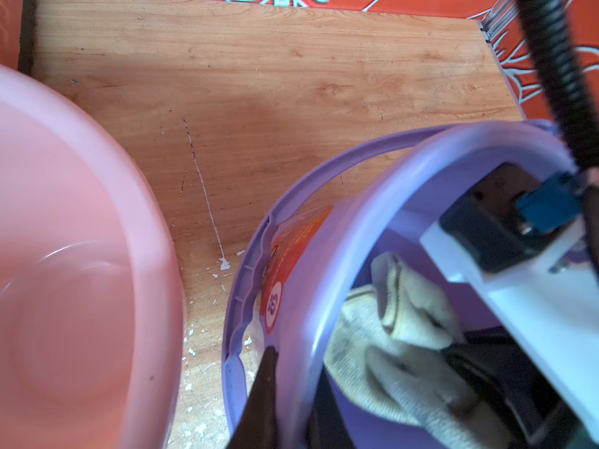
Looking through the camera, point (230, 128) is about 312 millimetres away.
Looking through the camera, point (560, 344) is about 87 millimetres away.
From the lens, point (52, 300) is about 211 millimetres away.
